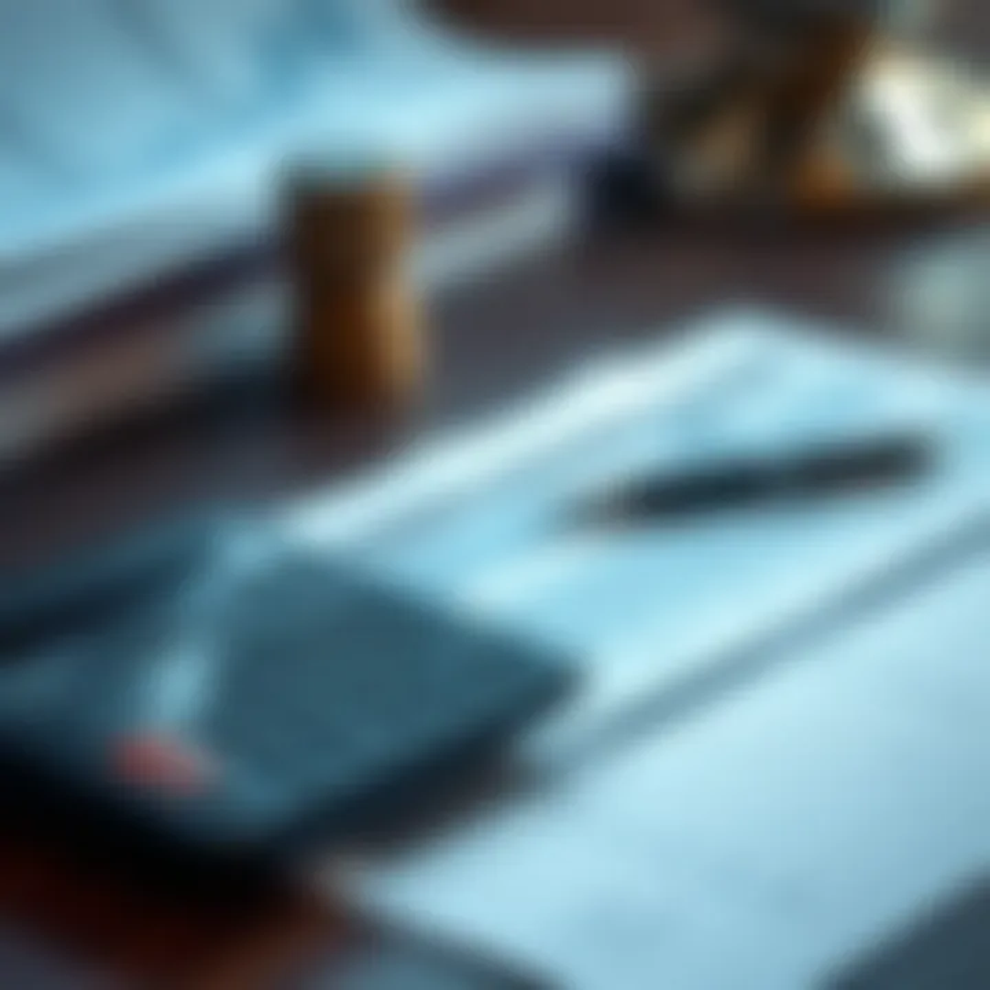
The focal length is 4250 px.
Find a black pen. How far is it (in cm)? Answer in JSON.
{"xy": [766, 480], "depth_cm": 148.5}
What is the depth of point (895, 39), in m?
1.827
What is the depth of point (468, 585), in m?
1.419
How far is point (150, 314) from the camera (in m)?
1.555
